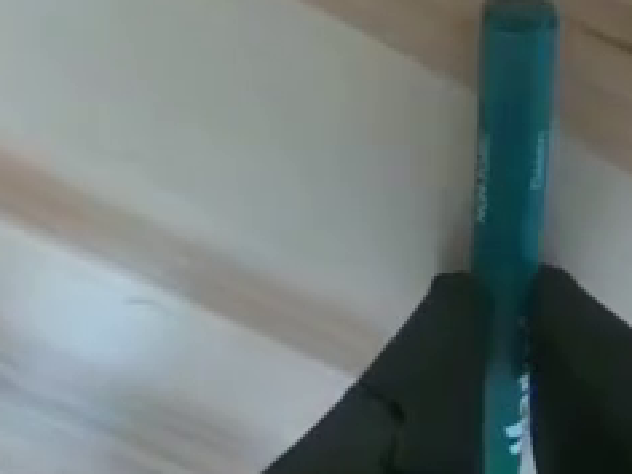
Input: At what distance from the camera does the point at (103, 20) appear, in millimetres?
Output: 86 mm
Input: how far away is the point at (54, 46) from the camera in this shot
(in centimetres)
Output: 8.8 cm
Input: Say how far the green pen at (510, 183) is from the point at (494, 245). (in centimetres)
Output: 0.8 cm
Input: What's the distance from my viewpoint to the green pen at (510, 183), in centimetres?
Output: 8.8 cm
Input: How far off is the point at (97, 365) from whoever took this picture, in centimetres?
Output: 11.0 cm
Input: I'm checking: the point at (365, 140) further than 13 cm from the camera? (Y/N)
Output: N
